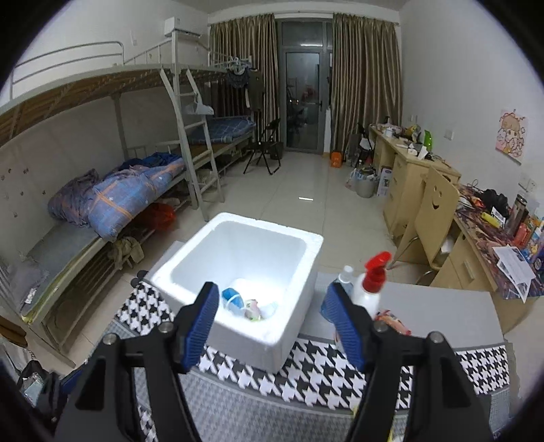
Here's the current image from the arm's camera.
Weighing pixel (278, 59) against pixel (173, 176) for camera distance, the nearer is pixel (173, 176).
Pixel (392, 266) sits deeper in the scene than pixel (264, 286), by 1.0 m.
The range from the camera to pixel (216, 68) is 1.8 m.
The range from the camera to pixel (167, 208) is 1.7 m.
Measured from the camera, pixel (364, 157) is 2.6 m away.
